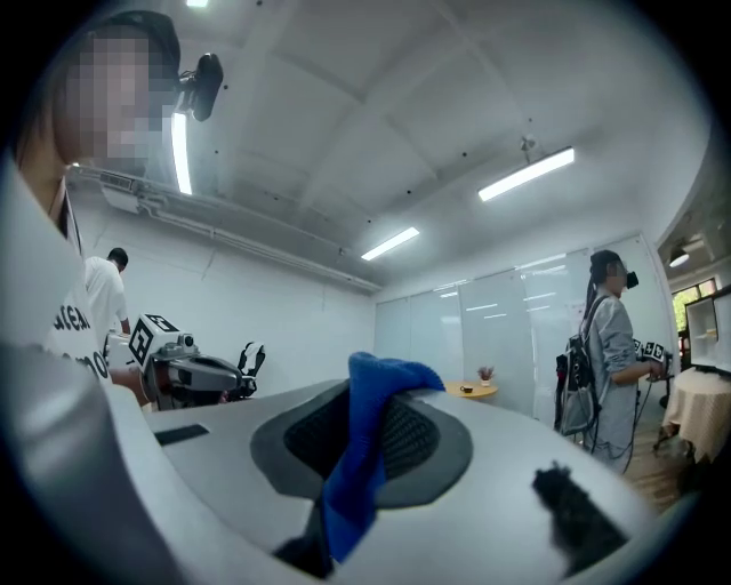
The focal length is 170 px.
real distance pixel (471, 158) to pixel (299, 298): 13 feet
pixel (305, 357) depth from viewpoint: 11 feet
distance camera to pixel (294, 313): 11 feet
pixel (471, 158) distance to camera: 6 feet
